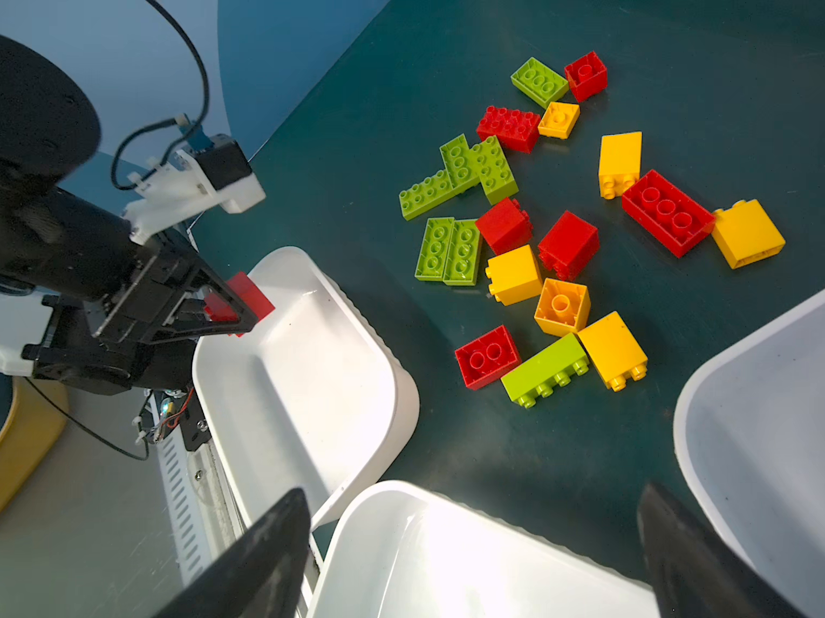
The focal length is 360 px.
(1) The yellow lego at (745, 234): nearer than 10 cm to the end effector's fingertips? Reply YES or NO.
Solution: NO.
